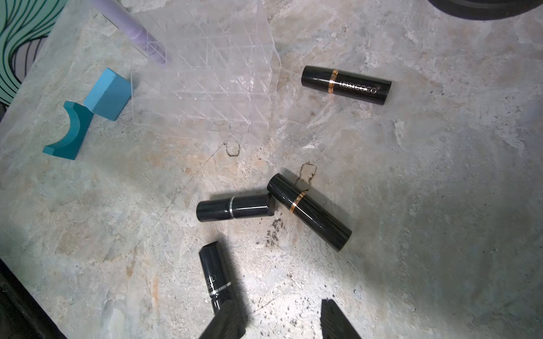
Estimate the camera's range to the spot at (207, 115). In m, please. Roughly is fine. 0.20 m or so.
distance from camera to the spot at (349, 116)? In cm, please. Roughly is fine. Close to 17 cm.
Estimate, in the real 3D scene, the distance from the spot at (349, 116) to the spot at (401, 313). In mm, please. The distance is about 151 mm.
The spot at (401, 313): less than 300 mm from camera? Yes
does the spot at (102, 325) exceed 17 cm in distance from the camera Yes
